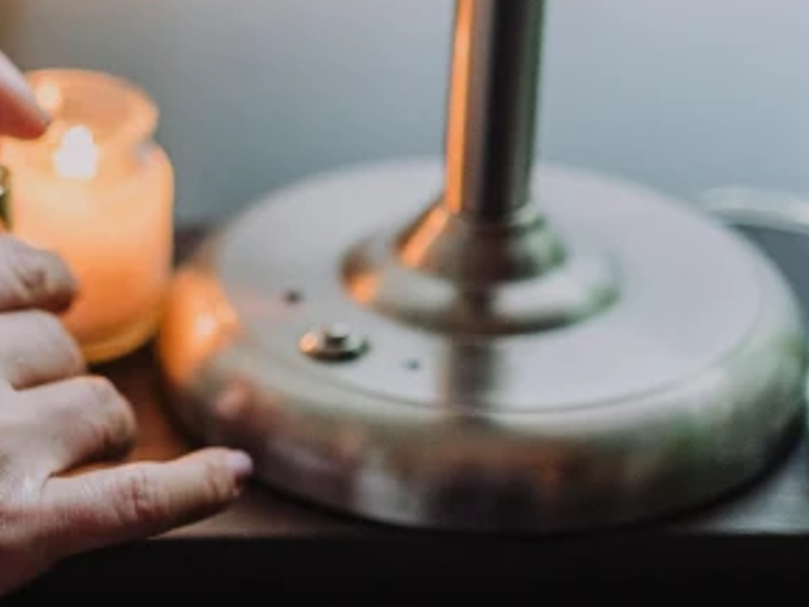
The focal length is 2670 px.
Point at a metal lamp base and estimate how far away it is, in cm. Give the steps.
Pixel: (490, 369)
Edge pixels: (158, 341), (799, 375)
Apparent size = sqrt((799 - 158)**2 + (375 - 341)**2) = 642 px
Real size ~ 19.4 cm
Depth = focal length * real size / apparent size = 2670 * 19.4 / 642 = 80.7 cm
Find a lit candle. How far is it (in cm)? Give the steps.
Pixel: (99, 203)
Edge pixels: (74, 71), (125, 352)
Apparent size = sqrt((125 - 74)**2 + (352 - 71)**2) = 286 px
Real size ~ 9.3 cm
Depth = focal length * real size / apparent size = 2670 * 9.3 / 286 = 86.8 cm
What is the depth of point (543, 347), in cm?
80.8
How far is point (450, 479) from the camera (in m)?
0.776
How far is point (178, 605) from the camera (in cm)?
80.5
